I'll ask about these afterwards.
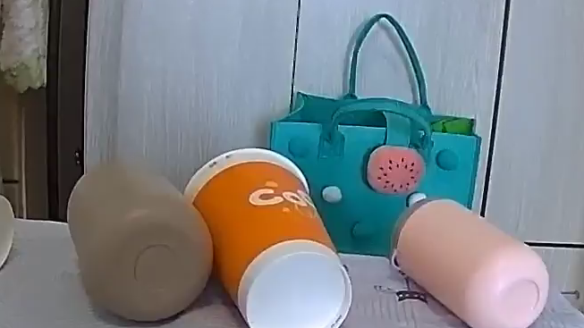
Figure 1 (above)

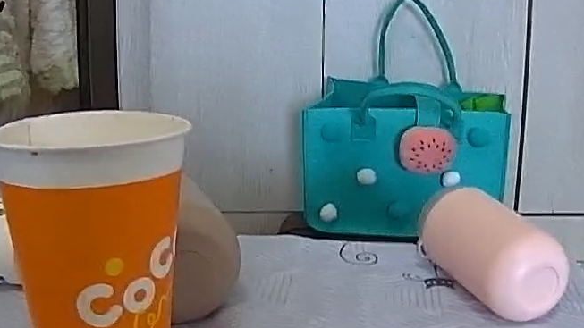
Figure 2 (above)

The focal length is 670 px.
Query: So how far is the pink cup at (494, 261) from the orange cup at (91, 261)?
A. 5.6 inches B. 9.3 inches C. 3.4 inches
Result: B
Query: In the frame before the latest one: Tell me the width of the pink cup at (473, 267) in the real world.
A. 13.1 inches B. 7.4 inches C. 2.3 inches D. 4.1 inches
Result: C
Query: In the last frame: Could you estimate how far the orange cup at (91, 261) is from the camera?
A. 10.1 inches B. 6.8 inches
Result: A
